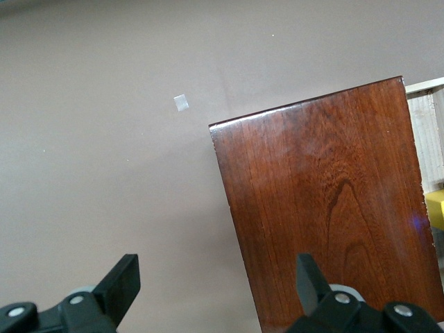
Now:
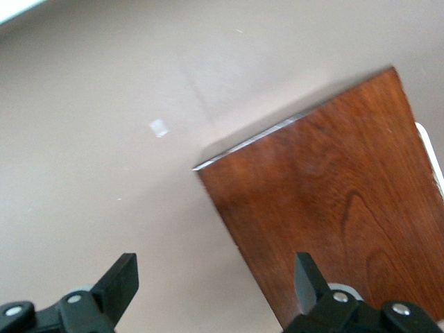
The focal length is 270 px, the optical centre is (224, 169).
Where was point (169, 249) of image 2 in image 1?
[161, 219]
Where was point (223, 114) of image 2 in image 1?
[241, 104]
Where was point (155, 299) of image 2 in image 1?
hidden
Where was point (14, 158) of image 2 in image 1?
[43, 100]
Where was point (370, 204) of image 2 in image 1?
[359, 195]
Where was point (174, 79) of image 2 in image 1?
[205, 63]
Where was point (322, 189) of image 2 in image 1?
[318, 170]
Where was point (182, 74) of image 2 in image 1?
[213, 60]
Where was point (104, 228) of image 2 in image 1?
[105, 184]
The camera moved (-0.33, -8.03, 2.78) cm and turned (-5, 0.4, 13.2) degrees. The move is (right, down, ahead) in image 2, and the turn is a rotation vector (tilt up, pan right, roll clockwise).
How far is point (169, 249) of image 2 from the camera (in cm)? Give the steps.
In image 1: (161, 219)
Lens distortion: small
With the camera's turn undone = (161, 219) rotated by (5, -0.4, -13.2) degrees = (170, 208)
Parallax in y = 208 - 249 = -41 px
Pixels from centre = 208 - 169 = 39 px
Depth = (focal length · move down - pixels from centre · move ahead) / parallax = (270 · (-8.03) - 39 · 2.78) / (-41) = (-2168.1 - 108.42) / (-41) = -2276.52 / (-41) = 55.5 cm
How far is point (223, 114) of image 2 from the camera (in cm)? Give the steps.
In image 1: (241, 104)
Lens distortion: small
With the camera's turn undone = (241, 104) rotated by (5, -0.4, -13.2) degrees = (221, 77)
Parallax in y = 77 - 114 = -37 px
Pixels from centre = 77 - 169 = -92 px
Depth = (focal length · move down - pixels from centre · move ahead) / parallax = (270 · (-8.03) - (-92) · 2.78) / (-37) = (-2168.1 - (-255.76)) / (-37) = -1912.34 / (-37) = 51.7 cm
